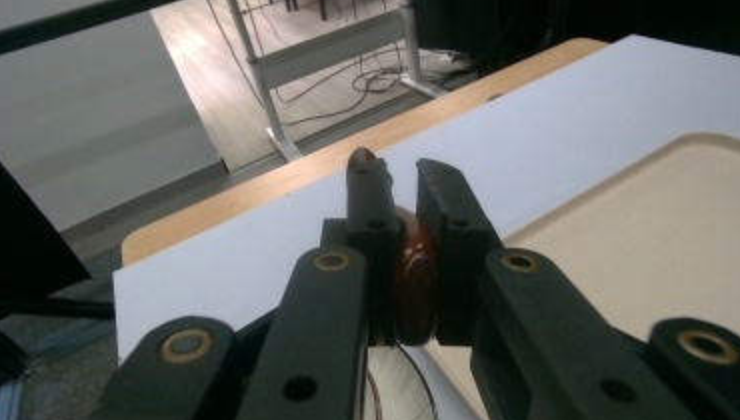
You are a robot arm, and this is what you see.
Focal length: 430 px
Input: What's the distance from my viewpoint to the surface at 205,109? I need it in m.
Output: about 2.493 meters
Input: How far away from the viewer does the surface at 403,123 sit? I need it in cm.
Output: about 63.0 centimeters
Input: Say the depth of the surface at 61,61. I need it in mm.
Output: about 1363 millimeters
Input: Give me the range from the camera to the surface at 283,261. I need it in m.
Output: about 0.417 meters
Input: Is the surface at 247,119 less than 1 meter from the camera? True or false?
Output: false
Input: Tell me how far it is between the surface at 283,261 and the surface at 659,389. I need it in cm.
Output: about 38.5 centimeters
